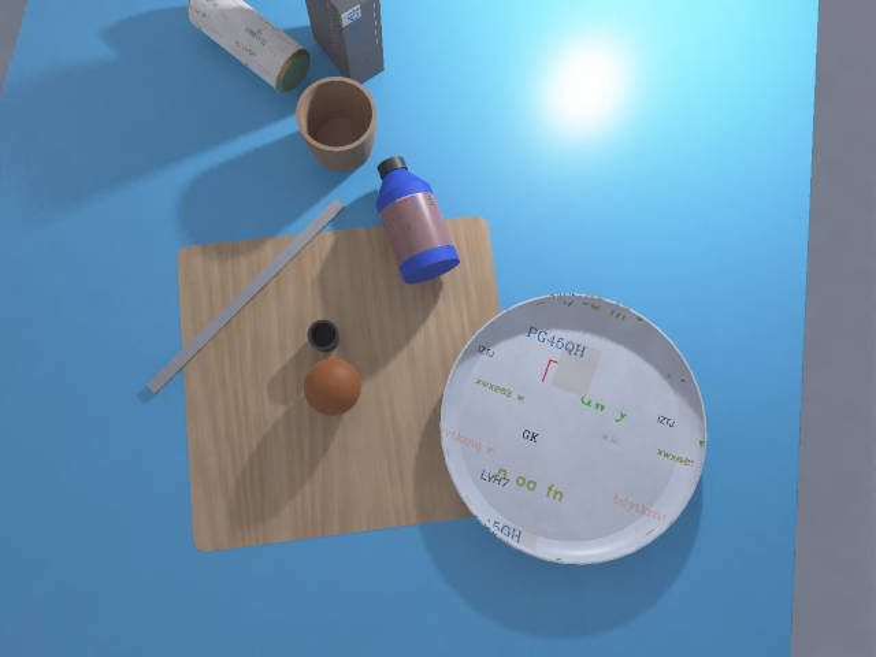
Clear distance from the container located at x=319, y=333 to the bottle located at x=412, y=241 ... 82mm
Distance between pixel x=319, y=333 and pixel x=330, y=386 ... 80mm
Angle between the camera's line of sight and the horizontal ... 79°
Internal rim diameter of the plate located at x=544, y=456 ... 265mm
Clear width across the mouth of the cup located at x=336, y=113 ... 72mm
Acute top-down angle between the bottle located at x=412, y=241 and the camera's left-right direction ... 69°
